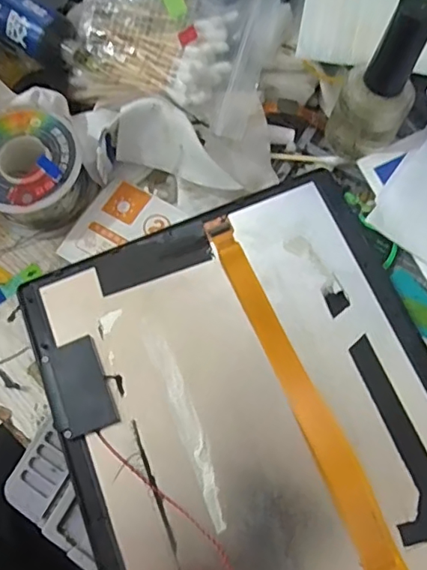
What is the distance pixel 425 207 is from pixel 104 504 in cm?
18.8

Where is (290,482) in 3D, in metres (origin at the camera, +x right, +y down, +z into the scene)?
(0.031, 0.079, 0.206)

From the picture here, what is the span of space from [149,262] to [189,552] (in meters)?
0.12

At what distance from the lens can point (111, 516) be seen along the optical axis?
0.676 feet

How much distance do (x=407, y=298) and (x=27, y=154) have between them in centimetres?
18.9

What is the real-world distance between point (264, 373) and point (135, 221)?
98mm

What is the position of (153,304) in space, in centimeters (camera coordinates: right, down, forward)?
(-2.7, 0.9, 23.8)

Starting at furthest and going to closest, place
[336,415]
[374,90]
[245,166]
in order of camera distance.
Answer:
[245,166] → [374,90] → [336,415]

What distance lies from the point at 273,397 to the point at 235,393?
0.62 inches

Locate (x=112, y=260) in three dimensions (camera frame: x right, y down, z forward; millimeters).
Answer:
(-47, -11, 248)

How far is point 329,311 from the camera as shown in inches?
9.09

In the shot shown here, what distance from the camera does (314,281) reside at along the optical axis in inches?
9.32

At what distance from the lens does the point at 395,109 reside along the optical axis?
243 millimetres

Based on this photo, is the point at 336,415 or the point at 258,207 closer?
the point at 336,415

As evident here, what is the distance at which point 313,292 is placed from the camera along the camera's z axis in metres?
0.23

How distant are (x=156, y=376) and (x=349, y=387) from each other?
82 millimetres

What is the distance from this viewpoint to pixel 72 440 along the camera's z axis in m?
0.22

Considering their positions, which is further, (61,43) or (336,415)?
(61,43)

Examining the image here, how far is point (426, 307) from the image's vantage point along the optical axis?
0.24 metres

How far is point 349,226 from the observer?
0.816 ft

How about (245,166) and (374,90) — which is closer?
(374,90)

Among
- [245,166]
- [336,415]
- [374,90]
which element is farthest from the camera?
[245,166]

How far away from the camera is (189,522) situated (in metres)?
0.20
